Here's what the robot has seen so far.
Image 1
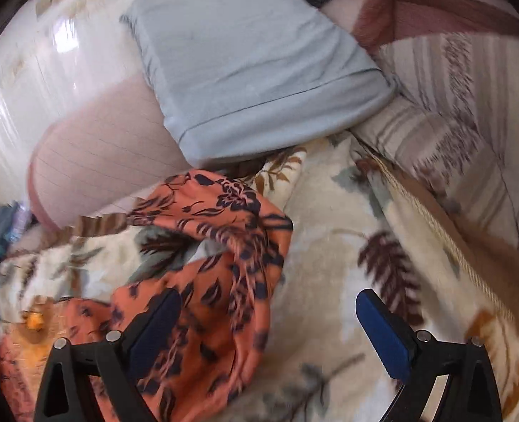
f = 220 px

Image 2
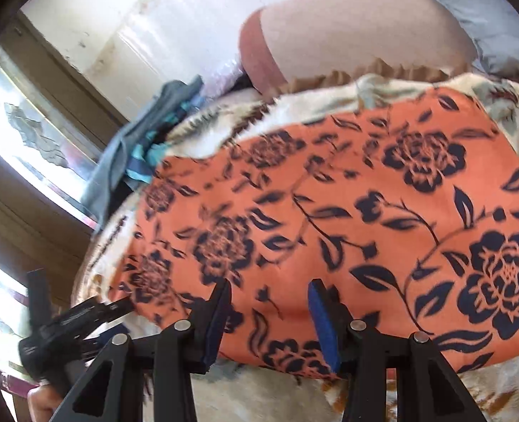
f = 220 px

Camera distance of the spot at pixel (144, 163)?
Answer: 481 mm
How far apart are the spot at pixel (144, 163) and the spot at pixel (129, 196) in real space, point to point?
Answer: 144 mm
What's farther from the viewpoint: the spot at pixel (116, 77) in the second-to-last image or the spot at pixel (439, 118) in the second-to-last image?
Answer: the spot at pixel (116, 77) in the second-to-last image
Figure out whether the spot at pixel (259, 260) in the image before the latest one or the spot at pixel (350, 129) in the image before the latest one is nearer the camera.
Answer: the spot at pixel (259, 260) in the image before the latest one
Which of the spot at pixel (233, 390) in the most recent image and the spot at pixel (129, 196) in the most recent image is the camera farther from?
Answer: the spot at pixel (129, 196) in the most recent image
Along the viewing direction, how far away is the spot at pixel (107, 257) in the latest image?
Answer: 437 mm
